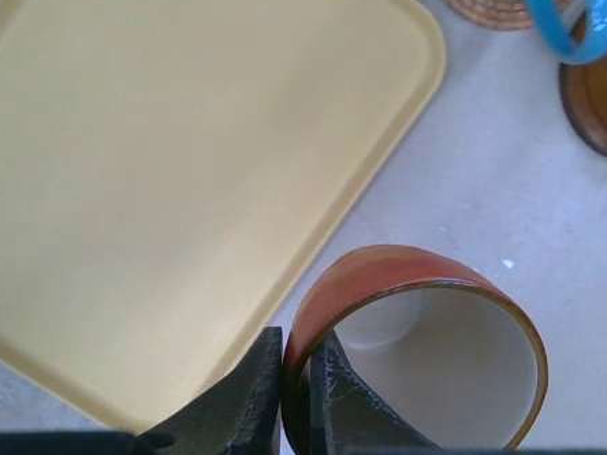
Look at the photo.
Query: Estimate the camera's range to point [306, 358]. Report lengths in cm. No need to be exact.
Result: It's roughly 12 cm from the lens.
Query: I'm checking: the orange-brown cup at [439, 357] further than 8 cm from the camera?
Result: yes
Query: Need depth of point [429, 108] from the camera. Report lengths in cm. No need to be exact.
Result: It's 32 cm away.
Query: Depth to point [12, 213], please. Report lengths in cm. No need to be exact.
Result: The depth is 32 cm.
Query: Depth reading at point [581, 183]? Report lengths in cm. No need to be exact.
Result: Its depth is about 32 cm.
